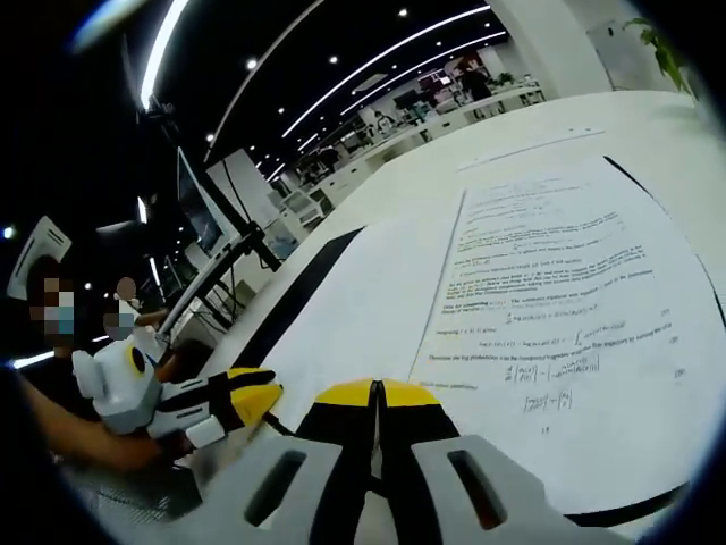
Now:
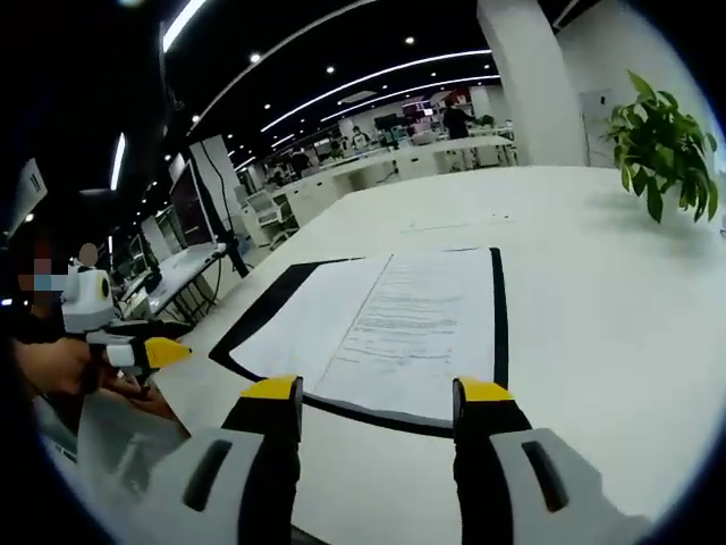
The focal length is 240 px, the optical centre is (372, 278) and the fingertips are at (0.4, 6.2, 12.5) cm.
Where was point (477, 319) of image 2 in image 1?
[665, 242]
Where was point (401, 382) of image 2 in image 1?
[599, 415]
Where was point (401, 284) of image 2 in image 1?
[501, 215]
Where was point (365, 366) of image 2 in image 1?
[494, 393]
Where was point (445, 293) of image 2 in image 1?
[584, 214]
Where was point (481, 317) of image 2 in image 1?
[668, 237]
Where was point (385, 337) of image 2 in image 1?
[516, 315]
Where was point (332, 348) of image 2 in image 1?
[405, 360]
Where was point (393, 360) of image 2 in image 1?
[554, 365]
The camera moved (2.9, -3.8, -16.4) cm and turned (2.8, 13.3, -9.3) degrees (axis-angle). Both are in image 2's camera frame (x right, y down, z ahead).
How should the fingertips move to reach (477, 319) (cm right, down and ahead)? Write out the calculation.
In image 1: (665, 242)
Lens distortion: too large to triangulate
Depth ≈ 25.8 cm
Right of the camera ≈ 12.1 cm
Down from the camera ≈ 4.8 cm
From the fingertips = (right, down, depth) - fingertips = (12.1, 4.8, 25.8) - (0.4, 6.2, 12.5) = (11.7, -1.4, 13.3) cm
If I closed now, would that point be between the fingertips? no
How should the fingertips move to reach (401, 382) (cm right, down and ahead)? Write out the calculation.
In image 1: (599, 415)
Lens distortion: too large to triangulate
Depth ≈ 22.2 cm
Right of the camera ≈ 2.8 cm
Down from the camera ≈ 10.3 cm
From the fingertips = (right, down, depth) - fingertips = (2.8, 10.3, 22.2) - (0.4, 6.2, 12.5) = (2.4, 4.1, 9.7) cm
If I closed now, would that point be between the fingertips? no
